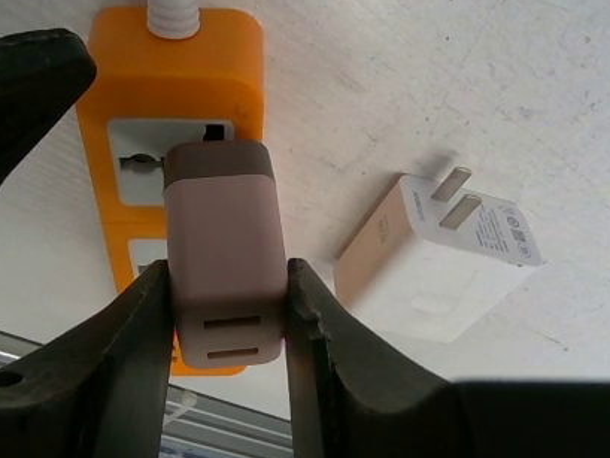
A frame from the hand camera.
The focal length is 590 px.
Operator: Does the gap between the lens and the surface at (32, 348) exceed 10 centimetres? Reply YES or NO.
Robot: YES
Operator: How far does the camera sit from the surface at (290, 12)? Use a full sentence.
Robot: The depth of the surface at (290, 12) is 16.1 centimetres.
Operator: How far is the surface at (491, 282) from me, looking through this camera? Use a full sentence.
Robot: The photo places the surface at (491, 282) at a depth of 21.4 centimetres.
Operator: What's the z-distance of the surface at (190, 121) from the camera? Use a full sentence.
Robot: The z-distance from the camera to the surface at (190, 121) is 14.4 centimetres.
